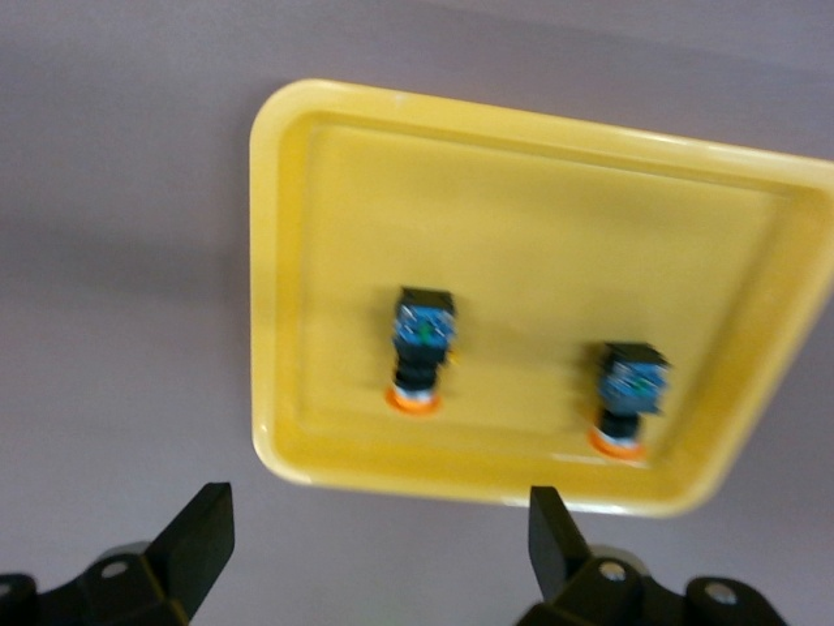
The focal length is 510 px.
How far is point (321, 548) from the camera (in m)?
0.433
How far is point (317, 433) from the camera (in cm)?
37.0
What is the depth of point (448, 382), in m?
0.358
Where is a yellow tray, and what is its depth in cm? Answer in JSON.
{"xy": [520, 194], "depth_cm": 29.8}
